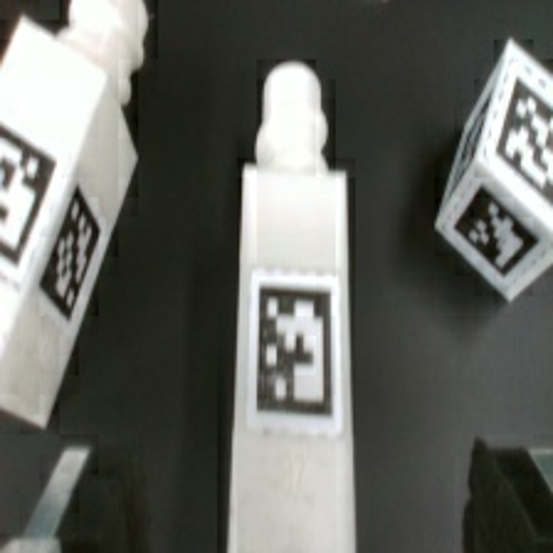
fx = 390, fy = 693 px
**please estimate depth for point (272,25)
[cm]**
16.1 centimeters

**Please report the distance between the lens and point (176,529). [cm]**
12.1 centimeters

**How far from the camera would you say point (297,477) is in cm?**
9.7 centimeters

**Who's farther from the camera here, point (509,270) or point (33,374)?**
point (509,270)

